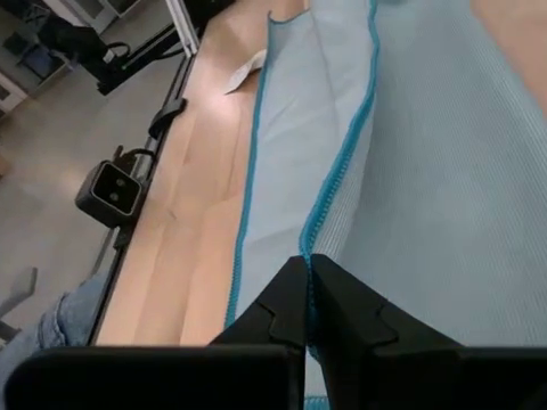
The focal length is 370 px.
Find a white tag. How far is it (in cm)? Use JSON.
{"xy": [254, 63], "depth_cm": 40.0}
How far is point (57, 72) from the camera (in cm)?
488.3
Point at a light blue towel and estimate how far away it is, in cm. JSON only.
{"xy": [455, 212], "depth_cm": 17.1}
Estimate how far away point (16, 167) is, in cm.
409.6
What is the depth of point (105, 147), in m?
2.926
